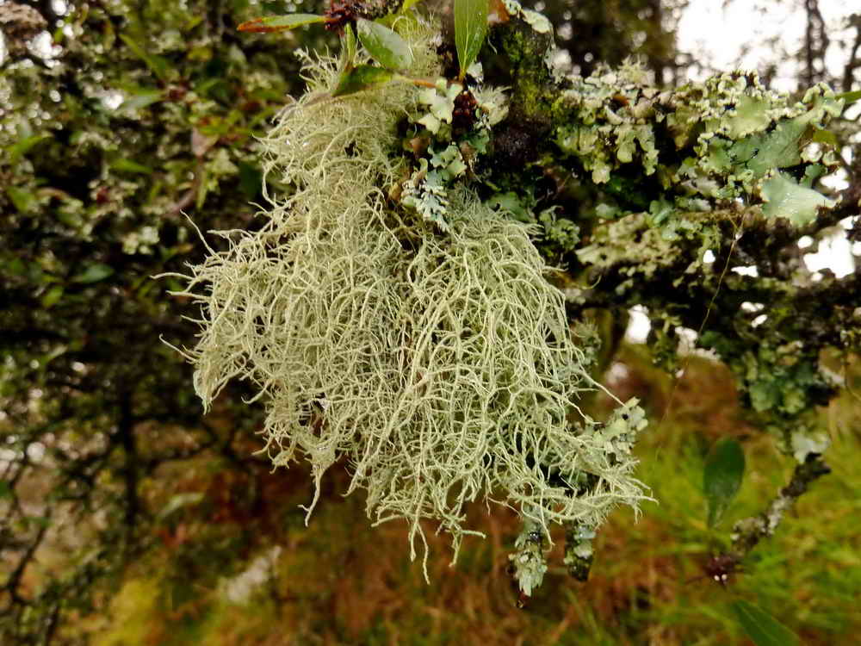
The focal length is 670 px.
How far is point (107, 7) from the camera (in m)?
0.18
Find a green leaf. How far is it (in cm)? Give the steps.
Position in the image: (722, 477)
Edge pixels: (712, 526), (730, 437)
Size in pixels = sqrt((730 - 712)**2 + (526 - 437)**2) = 91 px
Physical size ~ 2.2 cm
Distance from the camera = focal length * physical size / size in pixels = 670 * 2.2 / 91 = 16.2 cm
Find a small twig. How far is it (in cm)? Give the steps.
Position in the image: (777, 507)
Edge pixels: (732, 553), (822, 460)
Size in pixels = sqrt((822 - 732)**2 + (553 - 460)**2) = 129 px
Physical size ~ 3.2 cm
Distance from the camera = focal length * physical size / size in pixels = 670 * 3.2 / 129 = 16.6 cm
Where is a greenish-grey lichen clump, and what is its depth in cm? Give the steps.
Position in the image: (404, 326)
Edge pixels: (266, 141), (554, 520)
Size in pixels = sqrt((554 - 266)**2 + (520 - 141)**2) = 476 px
Physical size ~ 9.1 cm
Distance from the camera = focal length * physical size / size in pixels = 670 * 9.1 / 476 = 12.8 cm
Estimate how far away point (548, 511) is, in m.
0.12
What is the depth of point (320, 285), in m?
0.13
